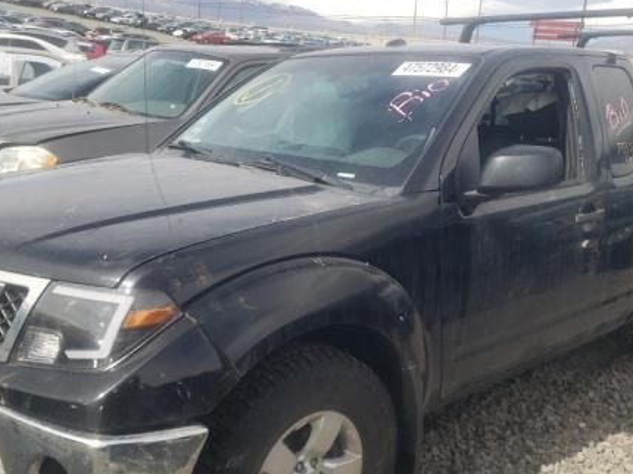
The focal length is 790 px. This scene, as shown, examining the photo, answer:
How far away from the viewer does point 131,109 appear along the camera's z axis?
653 centimetres

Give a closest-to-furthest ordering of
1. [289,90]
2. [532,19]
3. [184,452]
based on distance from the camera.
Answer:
[184,452] → [289,90] → [532,19]

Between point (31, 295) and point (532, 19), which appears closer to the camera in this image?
point (31, 295)

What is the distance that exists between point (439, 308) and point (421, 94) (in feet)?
2.89

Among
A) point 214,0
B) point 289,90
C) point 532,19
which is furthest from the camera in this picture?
point 214,0

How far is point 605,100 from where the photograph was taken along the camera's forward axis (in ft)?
12.3

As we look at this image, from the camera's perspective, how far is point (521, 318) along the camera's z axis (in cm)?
320

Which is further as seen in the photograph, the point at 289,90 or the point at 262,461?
the point at 289,90

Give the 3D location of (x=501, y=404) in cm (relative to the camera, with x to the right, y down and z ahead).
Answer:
(95, 86, 403)

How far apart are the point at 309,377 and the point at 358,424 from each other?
0.30 metres

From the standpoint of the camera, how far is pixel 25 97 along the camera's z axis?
7578 millimetres

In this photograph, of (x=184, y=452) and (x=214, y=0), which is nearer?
(x=184, y=452)

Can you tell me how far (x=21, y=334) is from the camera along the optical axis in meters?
2.08

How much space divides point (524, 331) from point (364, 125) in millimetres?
1077

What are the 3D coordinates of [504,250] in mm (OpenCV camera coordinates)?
(724, 54, 3032)

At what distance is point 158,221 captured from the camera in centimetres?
236

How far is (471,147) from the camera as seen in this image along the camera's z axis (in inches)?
117

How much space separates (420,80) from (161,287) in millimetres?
1636

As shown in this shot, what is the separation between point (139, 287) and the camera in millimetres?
2033

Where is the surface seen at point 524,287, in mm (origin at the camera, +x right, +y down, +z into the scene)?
(838, 204, 3156)

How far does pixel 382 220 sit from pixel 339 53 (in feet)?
4.59

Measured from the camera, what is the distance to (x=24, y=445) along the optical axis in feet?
6.67

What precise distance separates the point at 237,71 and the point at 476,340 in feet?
13.3
